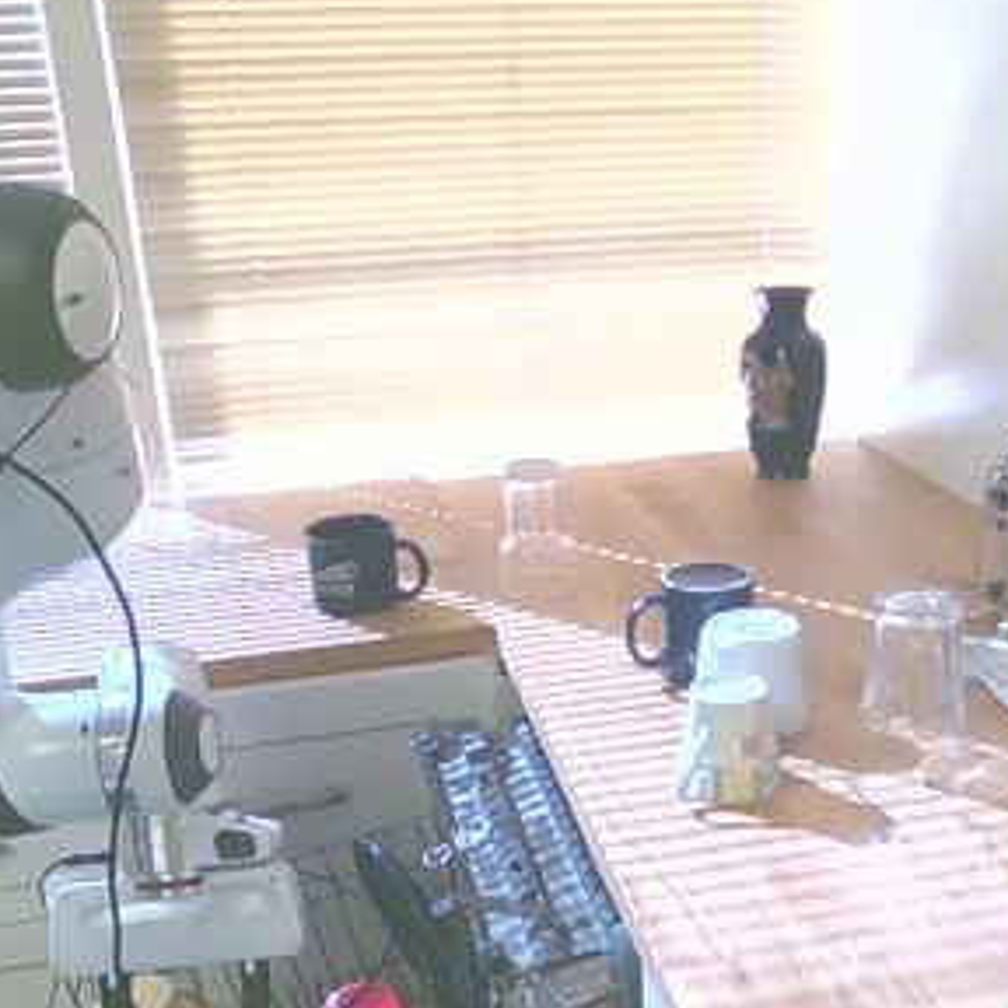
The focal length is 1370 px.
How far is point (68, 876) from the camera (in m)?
1.085
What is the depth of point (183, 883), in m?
1.064
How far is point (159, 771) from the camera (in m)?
0.958
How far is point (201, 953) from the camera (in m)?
1.074
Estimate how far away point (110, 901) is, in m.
1.075
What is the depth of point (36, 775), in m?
0.948
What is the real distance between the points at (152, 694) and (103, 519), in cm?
17.4
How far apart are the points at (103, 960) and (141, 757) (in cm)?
21.4
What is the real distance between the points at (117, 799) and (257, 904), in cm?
16.2
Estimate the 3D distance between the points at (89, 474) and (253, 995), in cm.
46.0
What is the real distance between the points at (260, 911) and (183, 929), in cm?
6.2
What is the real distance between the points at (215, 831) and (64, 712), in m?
0.157
